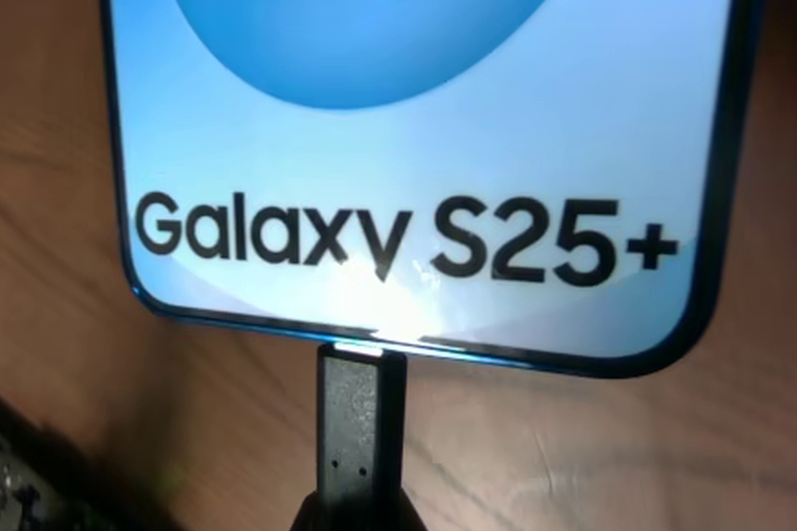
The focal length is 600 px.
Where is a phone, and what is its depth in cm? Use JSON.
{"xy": [427, 167], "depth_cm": 6.3}
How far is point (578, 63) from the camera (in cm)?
5.6
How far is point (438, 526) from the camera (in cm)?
28.8
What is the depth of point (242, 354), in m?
0.347
